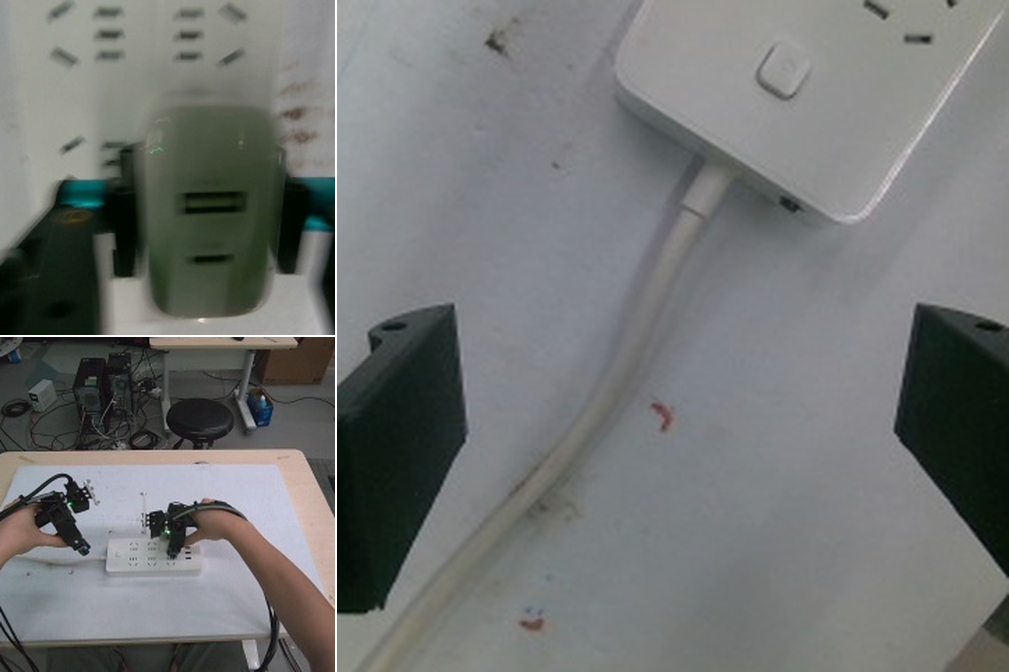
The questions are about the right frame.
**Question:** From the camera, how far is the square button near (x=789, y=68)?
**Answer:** 169 mm

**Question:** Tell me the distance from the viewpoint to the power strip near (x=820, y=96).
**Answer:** 172 mm

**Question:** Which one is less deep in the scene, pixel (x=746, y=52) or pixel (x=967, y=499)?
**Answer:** Pixel (x=967, y=499)

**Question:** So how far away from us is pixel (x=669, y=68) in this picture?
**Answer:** 169 mm

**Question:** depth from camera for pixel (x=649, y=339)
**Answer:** 210 mm

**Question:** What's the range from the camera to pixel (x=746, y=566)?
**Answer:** 227 mm

